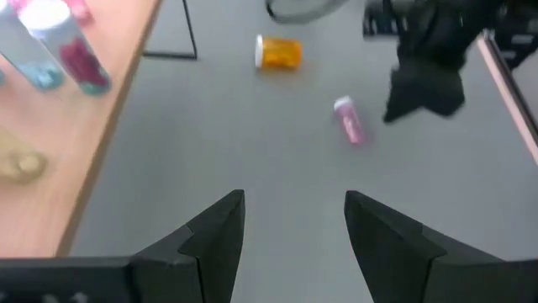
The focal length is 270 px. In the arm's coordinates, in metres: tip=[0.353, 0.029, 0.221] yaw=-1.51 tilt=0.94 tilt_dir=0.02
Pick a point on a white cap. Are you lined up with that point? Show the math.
White cap: pixel (258, 53)
Going straight down, the gripper lands at: (271, 286)
Offset right in the image ≈ -0.022 m
Offset up in the image ≈ 0.314 m
Image right, in the arm's axes = (cos(yaw), sin(yaw)) = (cos(-1.51), sin(-1.51)) = (0.061, -0.998)
Image up, in the arm's axes = (-sin(yaw), cos(yaw)) = (0.998, 0.061)
Move = offset right × image right + offset up × image up = -0.022 × (0.061, -0.998) + 0.314 × (0.998, 0.061) = (0.312, 0.041) m
Goal = tip + move = (0.353, 0.029) + (0.312, 0.041) = (0.665, 0.070) m
Length of the move = √(0.312² + 0.041²) = 0.315 m
Lined up (within 0.02 m)? 0.315 ≥ 0.02, so no
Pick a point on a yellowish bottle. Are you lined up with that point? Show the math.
Yellowish bottle: pixel (279, 51)
Going straight down, the gripper lands at: (271, 286)
Offset right in the image ≈ 0.010 m
Offset up in the image ≈ 0.313 m
Image right, in the arm's axes = (cos(yaw), sin(yaw)) = (cos(-1.51), sin(-1.51)) = (0.061, -0.998)
Image up, in the arm's axes = (-sin(yaw), cos(yaw)) = (0.998, 0.061)
Move = offset right × image right + offset up × image up = 0.010 × (0.061, -0.998) + 0.313 × (0.998, 0.061) = (0.313, 0.009) m
Goal = tip + move = (0.353, 0.029) + (0.313, 0.009) = (0.666, 0.038) m
Length of the move = √(0.313² + 0.009²) = 0.313 m
Lined up (within 0.02 m)? 0.313 ≥ 0.02, so no
